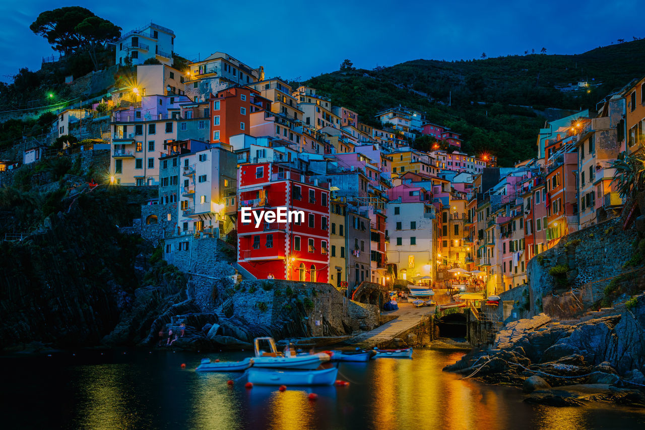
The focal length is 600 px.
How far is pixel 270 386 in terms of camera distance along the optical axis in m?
34.8

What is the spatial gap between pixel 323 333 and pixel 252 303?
7.35 m

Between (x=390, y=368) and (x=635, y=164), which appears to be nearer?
(x=635, y=164)

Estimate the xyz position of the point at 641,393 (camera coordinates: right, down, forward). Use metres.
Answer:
(13.92, 7.81, 26.09)

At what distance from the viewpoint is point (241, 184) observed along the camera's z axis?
203 ft

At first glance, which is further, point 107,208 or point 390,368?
point 107,208

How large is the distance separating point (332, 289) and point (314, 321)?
4.33 metres

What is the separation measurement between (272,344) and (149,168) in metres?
50.1

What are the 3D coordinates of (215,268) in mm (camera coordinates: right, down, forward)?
(-10800, 5387, 60250)

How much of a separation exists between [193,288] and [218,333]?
10412mm

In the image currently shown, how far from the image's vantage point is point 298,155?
72000 mm

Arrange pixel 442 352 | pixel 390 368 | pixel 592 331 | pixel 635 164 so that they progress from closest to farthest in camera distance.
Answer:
pixel 592 331
pixel 635 164
pixel 390 368
pixel 442 352

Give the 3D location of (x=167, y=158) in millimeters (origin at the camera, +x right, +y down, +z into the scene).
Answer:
(-19046, -6915, 73188)

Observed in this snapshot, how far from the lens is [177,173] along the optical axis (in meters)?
71.7

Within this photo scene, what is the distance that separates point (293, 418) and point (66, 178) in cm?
6258

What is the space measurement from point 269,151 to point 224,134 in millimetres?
13364

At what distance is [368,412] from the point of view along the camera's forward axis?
28.0 metres

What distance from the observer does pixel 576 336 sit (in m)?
31.2

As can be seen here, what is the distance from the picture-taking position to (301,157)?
72438mm

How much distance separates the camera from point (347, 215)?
67312mm

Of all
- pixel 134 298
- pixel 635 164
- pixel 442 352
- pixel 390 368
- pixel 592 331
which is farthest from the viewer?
pixel 134 298

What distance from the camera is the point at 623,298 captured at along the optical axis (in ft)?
104

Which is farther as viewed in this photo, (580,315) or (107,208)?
(107,208)
